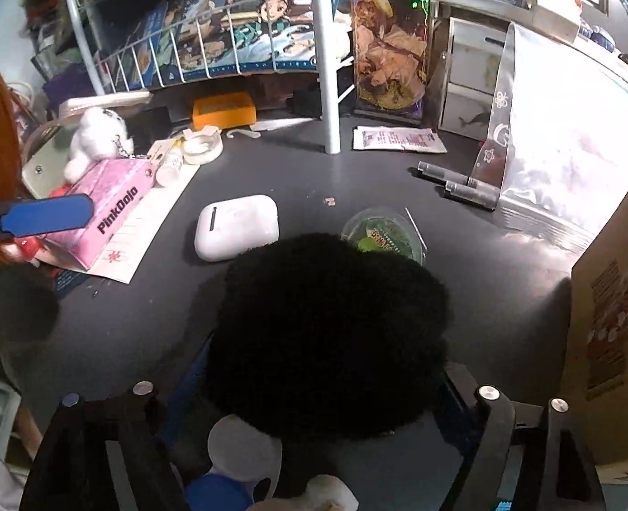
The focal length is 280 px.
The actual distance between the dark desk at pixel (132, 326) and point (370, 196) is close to 175 millimetres.
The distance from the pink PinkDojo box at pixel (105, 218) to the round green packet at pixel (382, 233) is 197 millimetres.
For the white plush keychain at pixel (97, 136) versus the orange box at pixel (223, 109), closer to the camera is the white plush keychain.
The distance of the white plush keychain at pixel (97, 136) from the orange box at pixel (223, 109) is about 134 millimetres.
